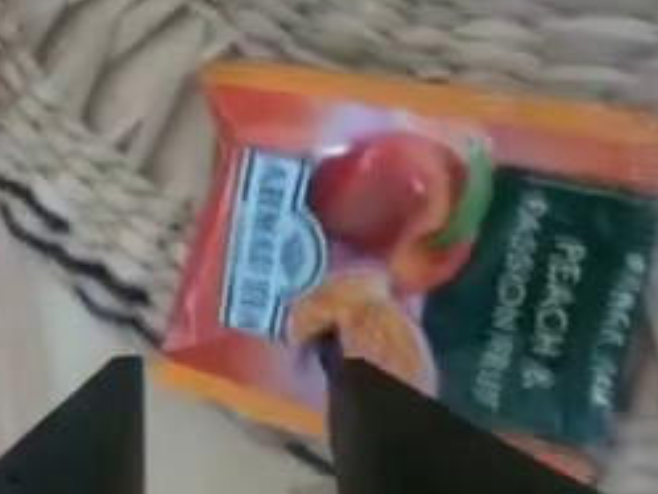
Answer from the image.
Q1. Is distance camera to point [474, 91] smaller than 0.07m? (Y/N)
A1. N.

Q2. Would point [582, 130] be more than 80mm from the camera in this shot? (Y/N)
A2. Y.

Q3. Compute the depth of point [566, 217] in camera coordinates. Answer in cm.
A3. 14.1cm.

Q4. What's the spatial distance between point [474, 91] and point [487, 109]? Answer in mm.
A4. 4mm.

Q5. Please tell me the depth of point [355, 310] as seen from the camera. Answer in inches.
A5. 5.9in.

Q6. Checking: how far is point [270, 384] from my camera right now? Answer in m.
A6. 0.157m.

